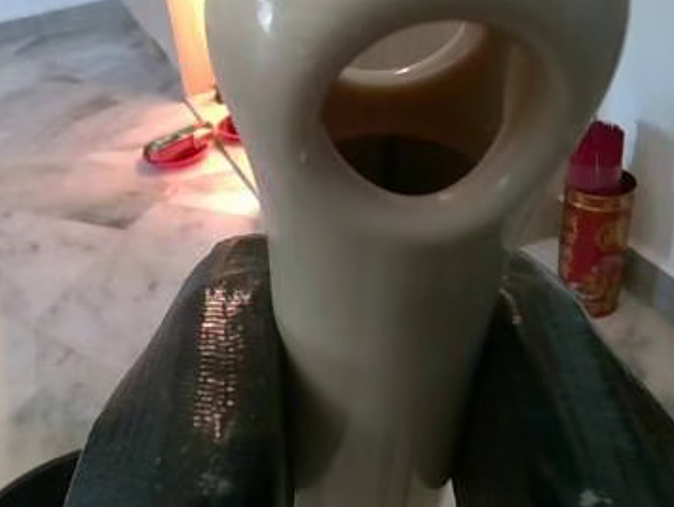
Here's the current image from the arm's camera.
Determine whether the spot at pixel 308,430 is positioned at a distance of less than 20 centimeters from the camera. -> Yes.
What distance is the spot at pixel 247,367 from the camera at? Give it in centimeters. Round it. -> 6 centimeters.
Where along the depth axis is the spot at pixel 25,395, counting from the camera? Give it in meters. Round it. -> 1.20 meters.
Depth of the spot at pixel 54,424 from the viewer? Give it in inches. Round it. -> 45 inches.
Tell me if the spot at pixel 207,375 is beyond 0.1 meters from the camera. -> No.
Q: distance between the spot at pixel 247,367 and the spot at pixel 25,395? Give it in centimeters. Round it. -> 125 centimeters.
